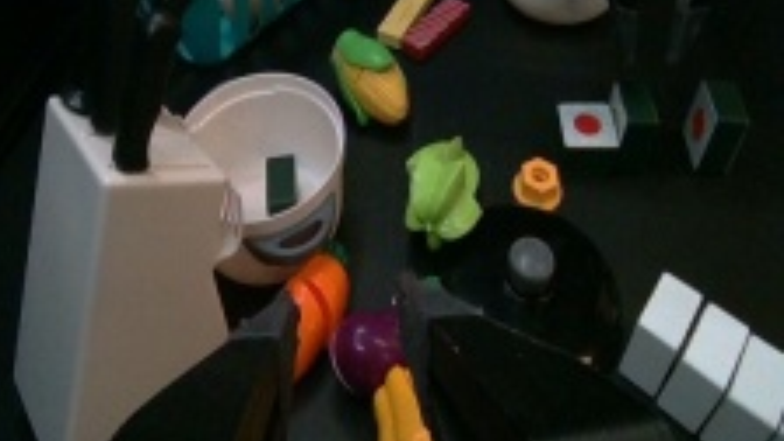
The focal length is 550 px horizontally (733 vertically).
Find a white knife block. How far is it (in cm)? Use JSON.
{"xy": [120, 299], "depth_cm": 28.0}
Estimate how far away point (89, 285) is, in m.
0.271
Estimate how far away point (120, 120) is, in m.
0.257
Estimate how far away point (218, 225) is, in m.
0.304
